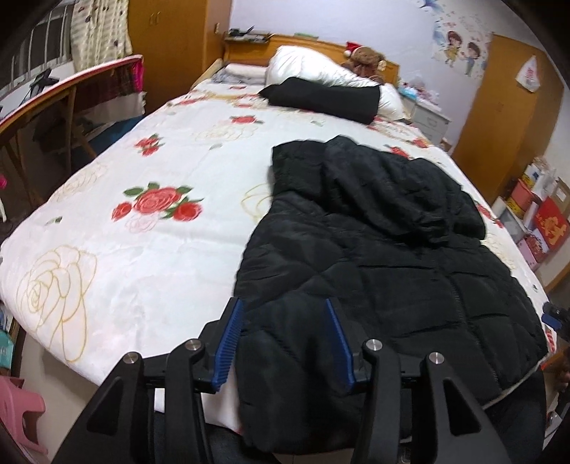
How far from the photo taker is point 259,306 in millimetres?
153

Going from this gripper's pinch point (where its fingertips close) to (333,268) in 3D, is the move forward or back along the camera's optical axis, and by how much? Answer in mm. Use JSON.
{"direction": "forward", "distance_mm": 82}

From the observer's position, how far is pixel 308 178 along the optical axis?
1.150ft

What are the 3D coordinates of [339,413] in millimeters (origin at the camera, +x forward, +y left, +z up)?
(99, -35, -101)

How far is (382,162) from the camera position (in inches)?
13.89

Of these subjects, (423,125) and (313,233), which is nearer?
(313,233)

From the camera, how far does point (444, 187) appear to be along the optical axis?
0.348m

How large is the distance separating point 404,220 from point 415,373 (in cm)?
27.0

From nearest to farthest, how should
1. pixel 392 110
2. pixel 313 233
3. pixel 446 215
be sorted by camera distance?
pixel 313 233
pixel 446 215
pixel 392 110

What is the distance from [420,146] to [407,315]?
1044mm

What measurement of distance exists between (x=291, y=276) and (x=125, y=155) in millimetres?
598

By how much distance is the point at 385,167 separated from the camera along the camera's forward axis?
0.342 metres

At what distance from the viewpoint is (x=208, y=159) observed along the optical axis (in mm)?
462

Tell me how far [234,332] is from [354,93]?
111.6 cm

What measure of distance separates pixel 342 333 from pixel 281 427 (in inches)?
2.88

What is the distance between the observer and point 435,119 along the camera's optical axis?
3.933 ft

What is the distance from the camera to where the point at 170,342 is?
0.560ft

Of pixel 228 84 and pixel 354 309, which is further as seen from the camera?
pixel 228 84

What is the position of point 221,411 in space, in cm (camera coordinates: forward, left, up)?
(12.2, 4.4, -12.1)

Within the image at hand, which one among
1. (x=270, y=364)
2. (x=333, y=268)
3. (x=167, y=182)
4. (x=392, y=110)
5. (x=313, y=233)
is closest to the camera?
(x=270, y=364)

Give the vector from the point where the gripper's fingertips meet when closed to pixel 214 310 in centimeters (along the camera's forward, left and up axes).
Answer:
(6.8, 6.5, -2.8)

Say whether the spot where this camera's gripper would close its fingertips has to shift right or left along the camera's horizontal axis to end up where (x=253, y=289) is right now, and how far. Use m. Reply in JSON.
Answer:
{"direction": "left", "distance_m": 0.022}

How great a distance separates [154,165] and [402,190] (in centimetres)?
51.9

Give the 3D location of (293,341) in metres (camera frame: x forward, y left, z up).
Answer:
(0.133, -0.008, -0.062)

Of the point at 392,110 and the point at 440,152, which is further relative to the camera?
the point at 392,110

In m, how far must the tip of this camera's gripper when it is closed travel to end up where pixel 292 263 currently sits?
0.075

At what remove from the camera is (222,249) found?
0.918 ft
